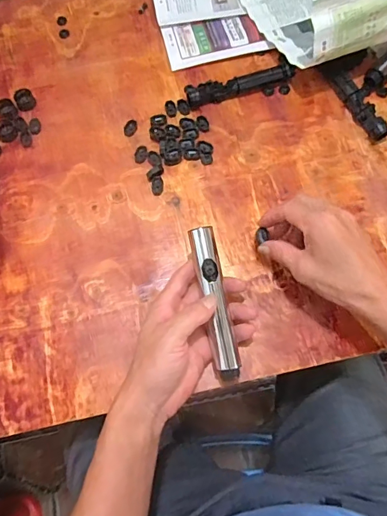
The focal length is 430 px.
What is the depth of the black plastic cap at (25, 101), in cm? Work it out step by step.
Endpoints: (19, 89), (30, 111)
Real size ≈ 3.3 cm
Apparent size = √((30 − 19)² + (111 − 89)²) = 25 px
Depth = focal length × real size ÷ apparent size = 430 × 3.3 ÷ 25 = 56.8 cm
